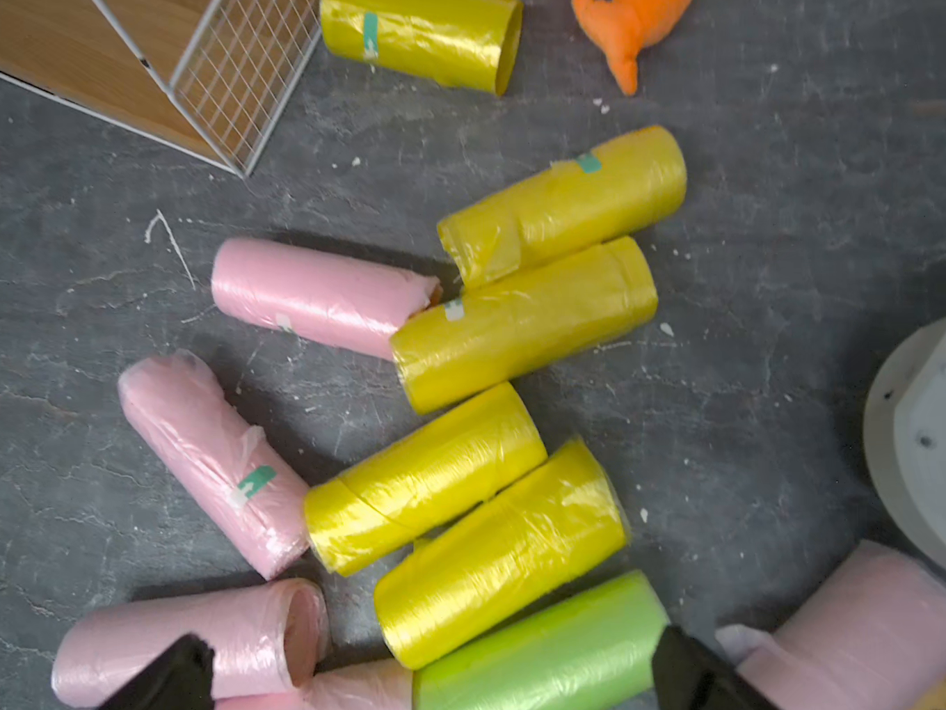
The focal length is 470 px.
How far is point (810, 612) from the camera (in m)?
0.232
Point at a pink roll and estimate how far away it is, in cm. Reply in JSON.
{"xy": [327, 296], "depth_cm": 27.2}
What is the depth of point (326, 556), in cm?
24.7
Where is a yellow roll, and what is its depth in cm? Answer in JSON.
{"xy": [448, 468], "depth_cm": 24.7}
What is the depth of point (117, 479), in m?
0.318
